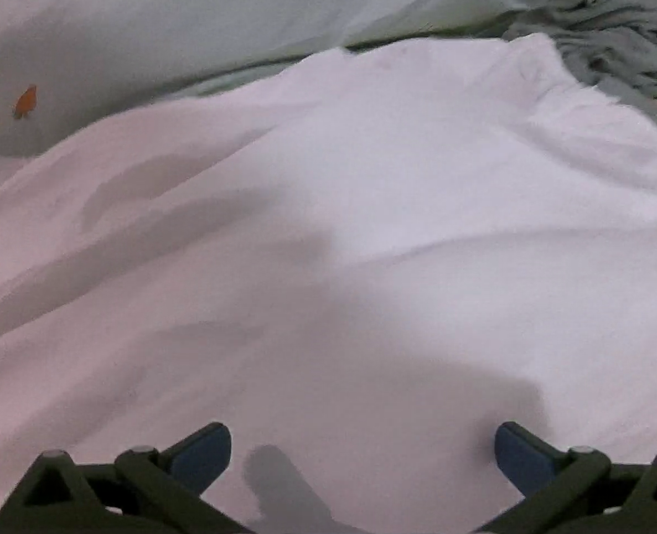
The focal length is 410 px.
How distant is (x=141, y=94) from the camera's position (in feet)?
1.354

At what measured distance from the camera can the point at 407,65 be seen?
0.365 meters

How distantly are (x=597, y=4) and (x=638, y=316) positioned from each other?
0.418m

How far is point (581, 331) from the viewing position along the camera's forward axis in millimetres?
155

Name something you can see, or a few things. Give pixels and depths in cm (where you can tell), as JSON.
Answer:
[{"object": "pale quilt", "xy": [136, 24], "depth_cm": 35.2}, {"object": "white garment", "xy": [358, 217]}, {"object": "crumpled grey-green garment", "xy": [651, 46], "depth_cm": 29.6}]

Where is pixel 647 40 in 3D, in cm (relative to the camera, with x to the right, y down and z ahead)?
(33.8, -27.2, 30.3)

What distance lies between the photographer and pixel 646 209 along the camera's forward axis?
18.8 centimetres

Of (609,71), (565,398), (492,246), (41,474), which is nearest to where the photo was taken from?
(41,474)

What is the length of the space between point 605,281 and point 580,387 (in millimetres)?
58

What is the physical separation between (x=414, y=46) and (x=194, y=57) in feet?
0.784

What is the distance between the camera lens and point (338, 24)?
0.443 meters

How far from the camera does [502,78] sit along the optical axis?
389 millimetres

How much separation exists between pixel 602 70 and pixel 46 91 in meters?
0.611

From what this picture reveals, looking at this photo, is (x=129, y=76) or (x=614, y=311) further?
(x=129, y=76)

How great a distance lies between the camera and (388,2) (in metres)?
0.443

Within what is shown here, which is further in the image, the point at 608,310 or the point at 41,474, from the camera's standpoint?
the point at 608,310

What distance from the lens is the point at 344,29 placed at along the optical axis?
1.482ft

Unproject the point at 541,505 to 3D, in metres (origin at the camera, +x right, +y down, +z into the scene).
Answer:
(0.037, 0.041, 0.057)
